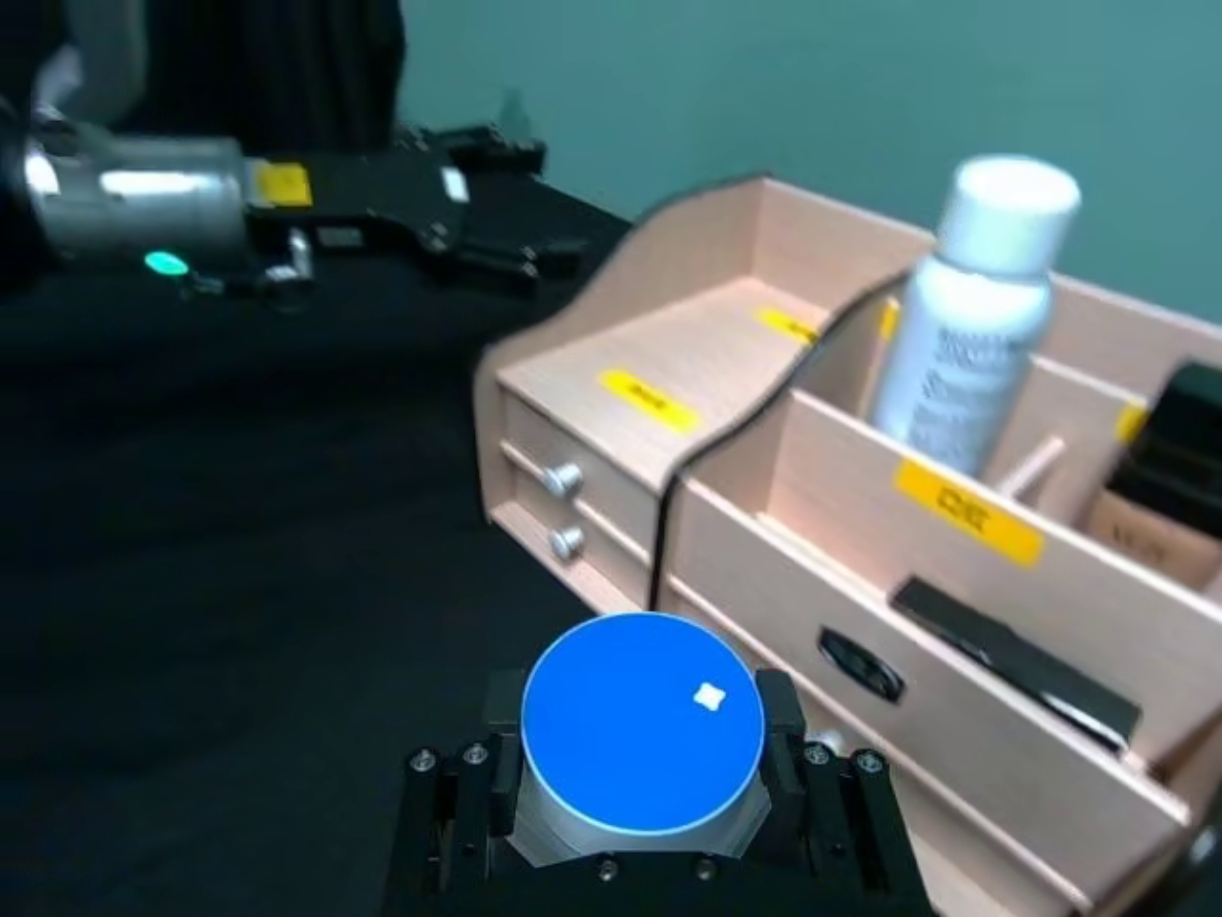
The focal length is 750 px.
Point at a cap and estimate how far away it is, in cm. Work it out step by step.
Position in the image: (1012, 209)
Opposite edges: (950, 198), (1067, 234)
Apparent span = √((1067 − 950)² + (234 − 198)²) = 122 px
Real span ≈ 3.4 cm
Distance from the camera = focal length × real span / apparent span = 750 × 3.4 / 122 = 20.9 cm
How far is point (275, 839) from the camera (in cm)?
24.8
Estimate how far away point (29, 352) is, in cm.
47.0
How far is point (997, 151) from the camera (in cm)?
44.9
